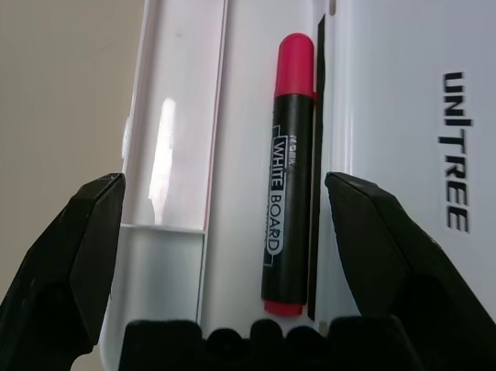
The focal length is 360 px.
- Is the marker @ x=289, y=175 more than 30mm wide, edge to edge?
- No
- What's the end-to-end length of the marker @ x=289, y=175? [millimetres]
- 122mm
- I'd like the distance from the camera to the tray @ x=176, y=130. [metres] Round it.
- 0.16m
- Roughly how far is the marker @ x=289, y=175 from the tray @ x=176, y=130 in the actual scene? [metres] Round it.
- 0.05m
